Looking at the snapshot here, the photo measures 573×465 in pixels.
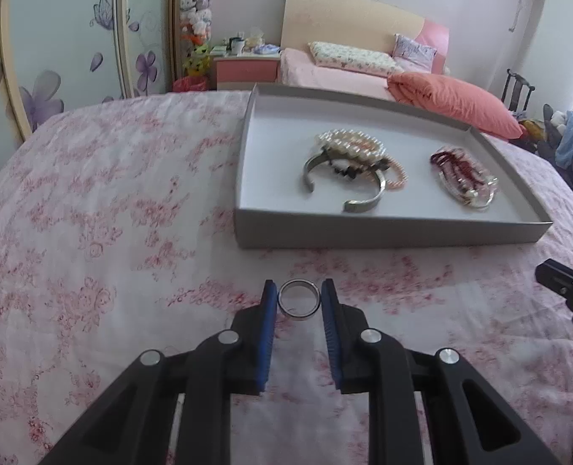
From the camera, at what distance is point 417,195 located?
0.214 metres

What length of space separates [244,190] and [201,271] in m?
0.072

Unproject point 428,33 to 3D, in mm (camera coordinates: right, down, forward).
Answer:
(1202, -1718, 1490)

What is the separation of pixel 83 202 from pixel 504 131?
1.628 m

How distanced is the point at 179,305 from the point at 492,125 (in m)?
1.488

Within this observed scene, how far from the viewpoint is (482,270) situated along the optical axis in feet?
0.548

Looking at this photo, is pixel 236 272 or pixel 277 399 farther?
pixel 236 272

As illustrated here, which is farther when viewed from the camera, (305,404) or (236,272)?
(236,272)

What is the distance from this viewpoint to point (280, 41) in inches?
63.60

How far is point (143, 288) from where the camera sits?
137mm

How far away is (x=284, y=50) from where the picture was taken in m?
1.612

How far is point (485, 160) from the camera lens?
0.276 meters

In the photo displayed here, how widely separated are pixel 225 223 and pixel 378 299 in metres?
0.112

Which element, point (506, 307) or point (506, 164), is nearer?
point (506, 307)

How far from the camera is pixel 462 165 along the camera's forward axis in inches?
9.20

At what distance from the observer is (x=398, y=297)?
0.150 metres

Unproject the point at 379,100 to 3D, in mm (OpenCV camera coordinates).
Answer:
(117, -168, 284)
